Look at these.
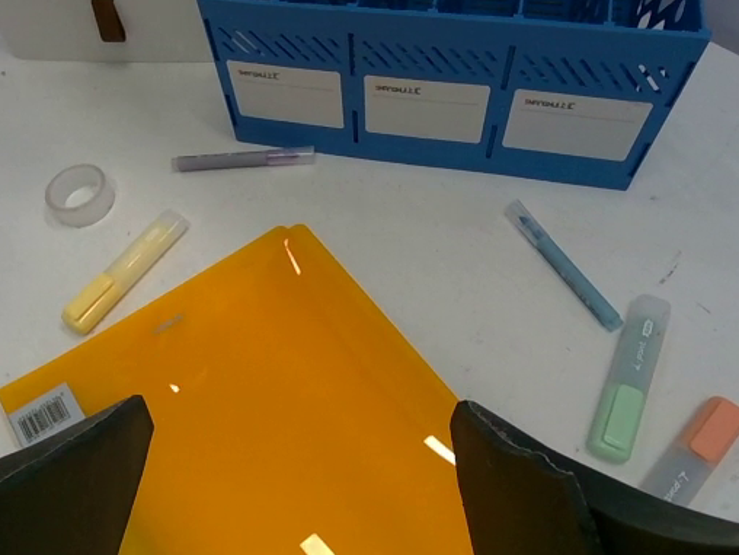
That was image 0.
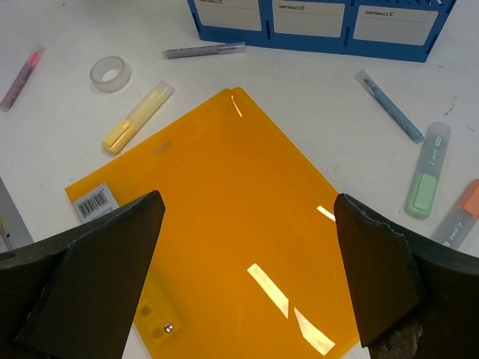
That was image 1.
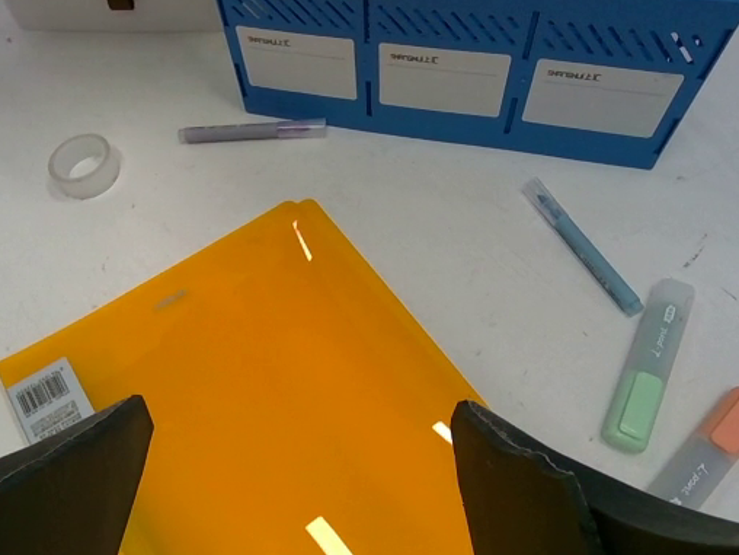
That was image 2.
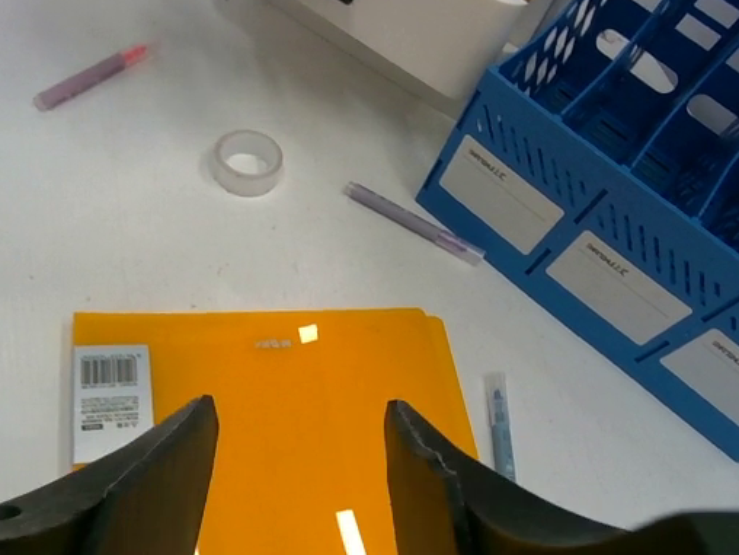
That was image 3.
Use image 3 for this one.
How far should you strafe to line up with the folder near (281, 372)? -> left by 2.1 cm
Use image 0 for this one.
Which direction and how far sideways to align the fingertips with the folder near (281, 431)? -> left by 2.1 cm
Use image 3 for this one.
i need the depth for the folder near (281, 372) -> 36.6 cm
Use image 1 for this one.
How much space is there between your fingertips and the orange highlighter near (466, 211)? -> 27.8 cm
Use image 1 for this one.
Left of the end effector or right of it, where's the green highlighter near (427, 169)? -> right
